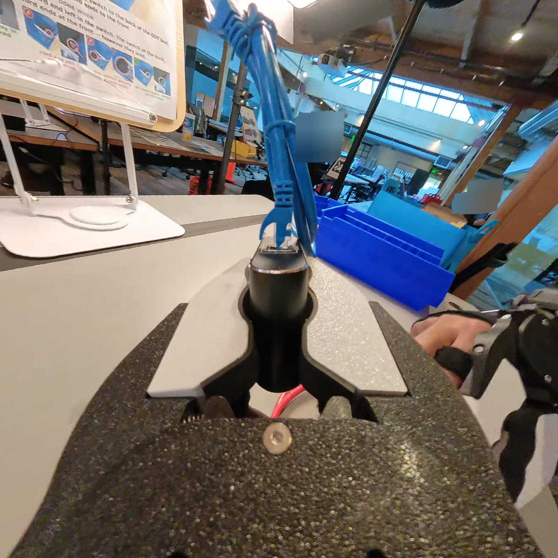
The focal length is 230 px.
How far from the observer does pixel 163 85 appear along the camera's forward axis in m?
0.387

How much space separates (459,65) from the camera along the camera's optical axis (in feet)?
14.203

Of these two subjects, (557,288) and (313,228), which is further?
(557,288)

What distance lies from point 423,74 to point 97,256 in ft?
22.097

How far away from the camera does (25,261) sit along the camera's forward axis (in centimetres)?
26.2

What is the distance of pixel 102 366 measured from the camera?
7.81 inches

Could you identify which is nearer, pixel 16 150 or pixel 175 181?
pixel 16 150

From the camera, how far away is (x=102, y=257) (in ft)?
1.013

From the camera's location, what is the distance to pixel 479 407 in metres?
0.160

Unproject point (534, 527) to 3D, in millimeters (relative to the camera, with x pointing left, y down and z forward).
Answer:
(-224, 218, 206)

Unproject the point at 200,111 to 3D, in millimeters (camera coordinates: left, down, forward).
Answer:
(1105, -2368, 3304)

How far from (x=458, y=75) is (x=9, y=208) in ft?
22.250

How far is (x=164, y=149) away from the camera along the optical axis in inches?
62.18

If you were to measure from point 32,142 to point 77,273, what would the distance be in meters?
1.355

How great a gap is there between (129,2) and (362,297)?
1.660 ft

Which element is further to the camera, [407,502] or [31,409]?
[31,409]

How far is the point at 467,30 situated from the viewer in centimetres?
338.2
